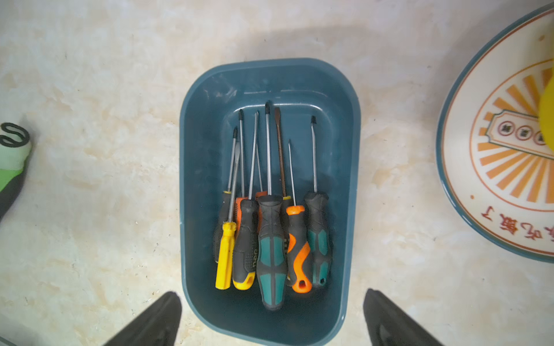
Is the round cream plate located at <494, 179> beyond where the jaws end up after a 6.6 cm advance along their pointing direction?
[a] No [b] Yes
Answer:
b
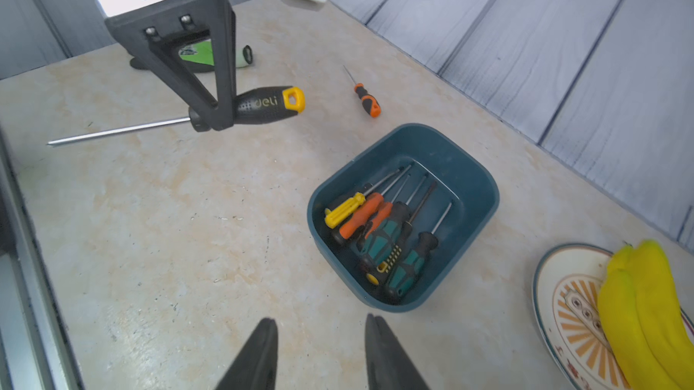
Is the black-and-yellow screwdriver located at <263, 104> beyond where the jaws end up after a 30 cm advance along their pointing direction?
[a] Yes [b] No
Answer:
b
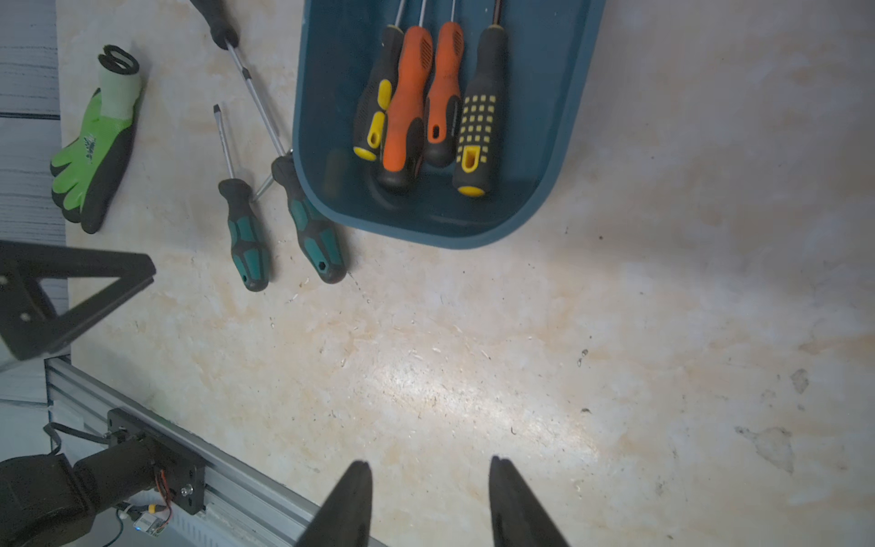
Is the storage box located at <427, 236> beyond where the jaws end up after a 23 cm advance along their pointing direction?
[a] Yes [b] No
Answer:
b
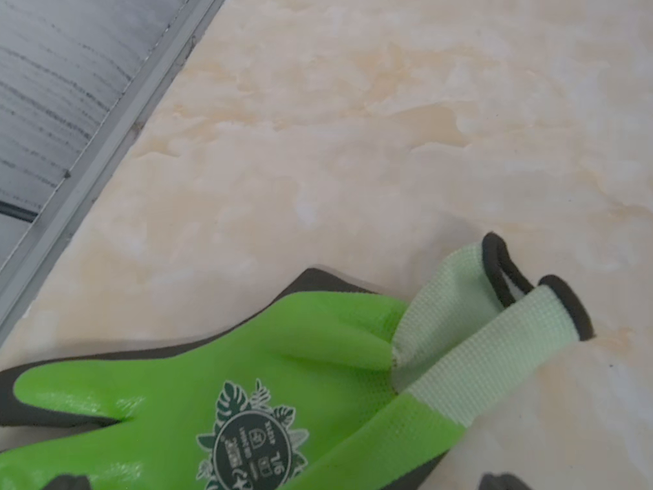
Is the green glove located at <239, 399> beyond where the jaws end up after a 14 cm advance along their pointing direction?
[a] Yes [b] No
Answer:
b
